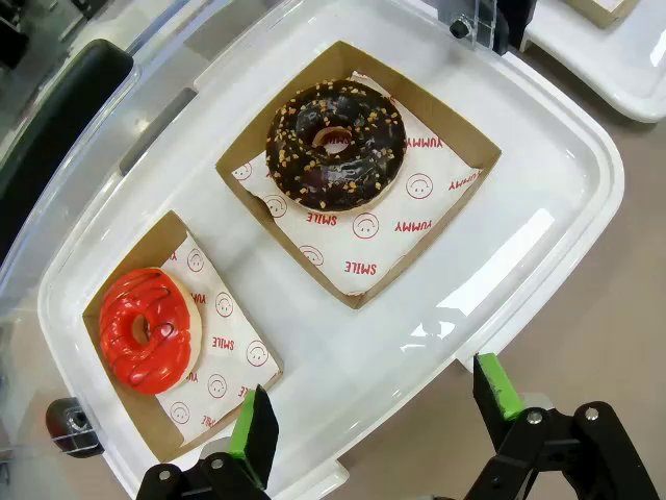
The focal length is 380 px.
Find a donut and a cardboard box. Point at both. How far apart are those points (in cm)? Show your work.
Donut: pixel (346, 109), depth ≈ 22.8 cm
Cardboard box: pixel (340, 59), depth ≈ 24.0 cm
Offset across the image ≈ 4.4 cm
Depth offset = 24.0 - 22.8 = 1.2 cm
Total distance = √(offset across the image² + depth offset²) = √(4.4² + 1.2²) = 4.6 cm
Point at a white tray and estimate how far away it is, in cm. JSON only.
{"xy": [539, 210], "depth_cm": 21.9}
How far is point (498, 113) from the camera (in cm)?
22.9
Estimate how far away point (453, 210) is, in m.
0.23
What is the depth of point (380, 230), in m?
0.24
